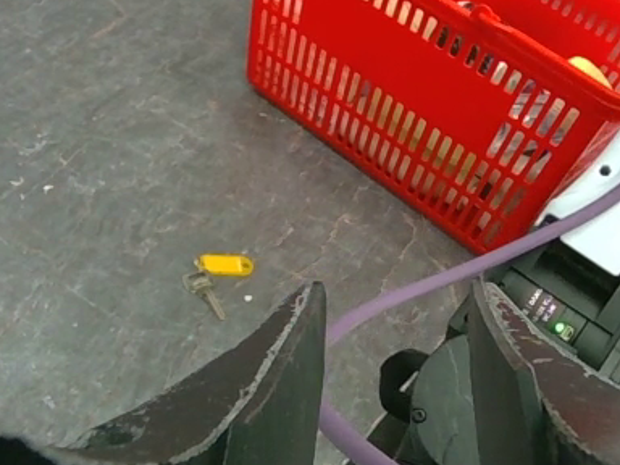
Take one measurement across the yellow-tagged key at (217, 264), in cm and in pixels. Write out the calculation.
Physical size: about 4.7 cm
Endpoints: (197, 264), (252, 264)
Apparent size = 252 - 197 = 55 px
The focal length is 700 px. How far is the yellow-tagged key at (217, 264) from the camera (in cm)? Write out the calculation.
Distance = focal length * physical size / apparent size = 700 * 4.7 / 55 = 59.8 cm
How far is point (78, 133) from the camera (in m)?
0.677
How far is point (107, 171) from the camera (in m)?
0.649
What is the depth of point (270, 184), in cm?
72.0
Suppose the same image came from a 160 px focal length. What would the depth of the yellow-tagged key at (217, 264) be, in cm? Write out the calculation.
Distance = focal length * physical size / apparent size = 160 * 4.7 / 55 = 13.7 cm
